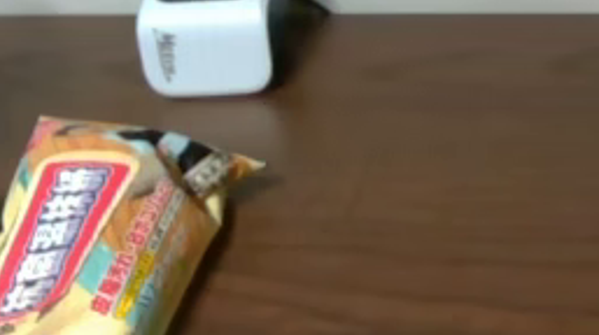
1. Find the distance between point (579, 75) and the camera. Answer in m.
about 0.484 m
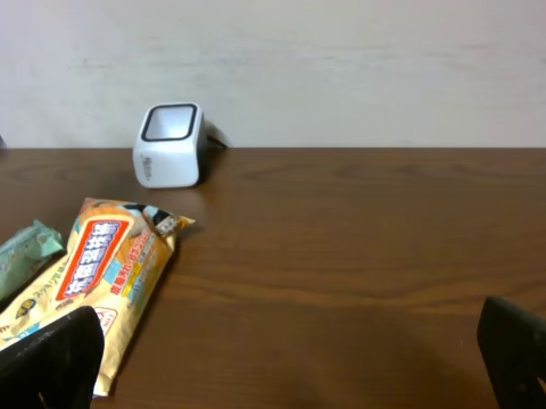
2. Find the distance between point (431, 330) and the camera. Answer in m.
about 0.287 m
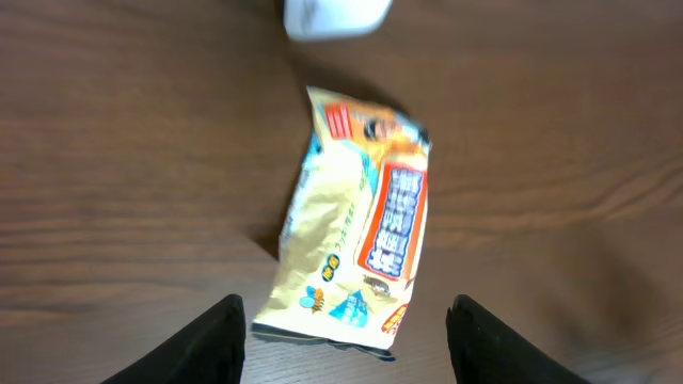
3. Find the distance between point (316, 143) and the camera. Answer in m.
about 0.286 m
